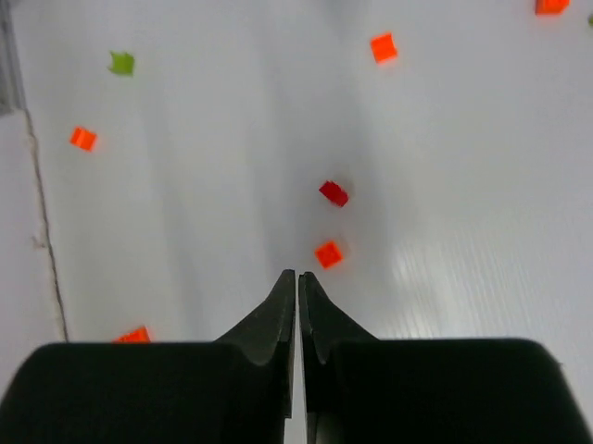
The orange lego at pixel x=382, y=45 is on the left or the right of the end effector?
Compared with the jaws, the orange lego at pixel x=382, y=45 is off to the right.
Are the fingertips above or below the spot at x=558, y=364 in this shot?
In the shot, the fingertips are above the spot at x=558, y=364.
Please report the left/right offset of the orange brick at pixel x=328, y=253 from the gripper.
Relative to the jaws, the side-to-side position of the orange brick at pixel x=328, y=253 is 22 mm to the right.
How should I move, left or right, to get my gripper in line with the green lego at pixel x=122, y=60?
Relative to the gripper, the green lego at pixel x=122, y=60 is on the left.
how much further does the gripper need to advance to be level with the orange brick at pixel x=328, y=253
Counting only the direction the gripper points, the orange brick at pixel x=328, y=253 is ahead of the jaw tips by 76 mm.
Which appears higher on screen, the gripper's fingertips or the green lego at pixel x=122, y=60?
The green lego at pixel x=122, y=60 is higher in the image.
